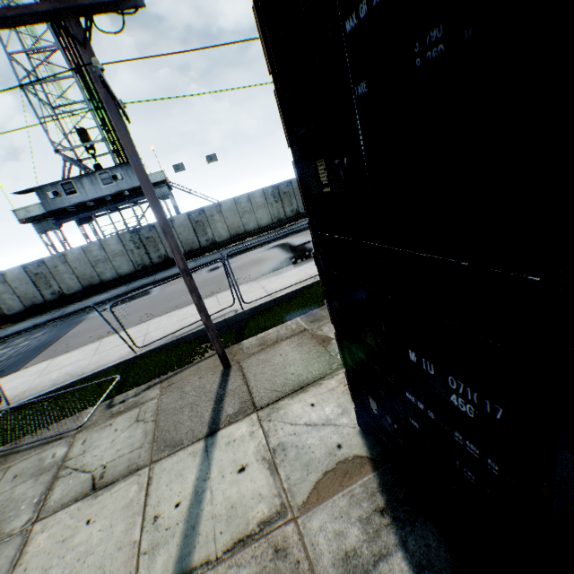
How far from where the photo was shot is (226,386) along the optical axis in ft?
21.7

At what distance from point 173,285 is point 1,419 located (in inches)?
391

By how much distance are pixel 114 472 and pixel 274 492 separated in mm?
3229

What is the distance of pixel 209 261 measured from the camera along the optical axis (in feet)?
65.0

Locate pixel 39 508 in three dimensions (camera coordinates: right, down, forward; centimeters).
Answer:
(-430, 384, 498)

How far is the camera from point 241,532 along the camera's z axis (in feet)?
12.2

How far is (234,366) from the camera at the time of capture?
7242mm

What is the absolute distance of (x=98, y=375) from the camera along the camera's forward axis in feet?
30.3

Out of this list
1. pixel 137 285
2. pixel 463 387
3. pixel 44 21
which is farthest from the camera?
pixel 137 285

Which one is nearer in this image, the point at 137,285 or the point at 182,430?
the point at 182,430

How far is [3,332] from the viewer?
1802 centimetres

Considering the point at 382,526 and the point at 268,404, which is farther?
the point at 268,404

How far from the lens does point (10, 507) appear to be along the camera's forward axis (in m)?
5.18

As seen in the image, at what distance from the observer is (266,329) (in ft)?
28.1

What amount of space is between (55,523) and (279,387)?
4.19 meters

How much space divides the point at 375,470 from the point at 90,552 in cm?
417

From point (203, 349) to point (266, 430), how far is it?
425 cm

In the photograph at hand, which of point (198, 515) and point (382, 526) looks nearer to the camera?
point (382, 526)

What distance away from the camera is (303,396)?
560 centimetres

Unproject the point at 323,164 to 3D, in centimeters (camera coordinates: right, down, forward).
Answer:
(35, -118, 276)

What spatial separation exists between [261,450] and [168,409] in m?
2.80

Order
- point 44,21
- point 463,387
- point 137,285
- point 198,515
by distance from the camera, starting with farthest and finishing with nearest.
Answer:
1. point 137,285
2. point 44,21
3. point 198,515
4. point 463,387

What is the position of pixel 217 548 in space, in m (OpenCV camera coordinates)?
(-0.88, 3.31, 3.63)
